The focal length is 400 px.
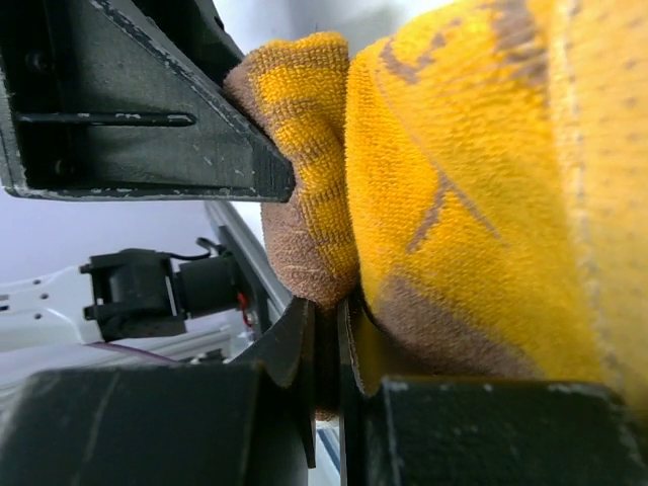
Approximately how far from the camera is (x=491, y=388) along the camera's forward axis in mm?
33

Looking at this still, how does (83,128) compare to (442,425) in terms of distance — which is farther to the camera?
(83,128)

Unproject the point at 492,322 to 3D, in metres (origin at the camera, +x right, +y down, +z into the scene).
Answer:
(0.034, 0.015, 0.083)

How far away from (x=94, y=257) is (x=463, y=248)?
1.323 ft

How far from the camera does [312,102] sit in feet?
0.353

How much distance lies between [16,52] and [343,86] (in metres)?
0.091

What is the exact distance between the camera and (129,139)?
0.403ft

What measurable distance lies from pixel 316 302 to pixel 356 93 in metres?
0.061

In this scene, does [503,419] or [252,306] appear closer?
[503,419]

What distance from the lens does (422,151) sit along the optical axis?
89 mm

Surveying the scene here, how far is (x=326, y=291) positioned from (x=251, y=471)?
8.5cm

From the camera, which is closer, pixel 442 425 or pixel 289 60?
pixel 442 425

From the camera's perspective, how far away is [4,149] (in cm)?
11.4

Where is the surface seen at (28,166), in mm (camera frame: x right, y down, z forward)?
(-89, -24, 115)

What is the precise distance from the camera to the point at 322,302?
0.123 metres

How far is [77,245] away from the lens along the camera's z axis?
0.644 metres

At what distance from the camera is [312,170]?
11.2 centimetres
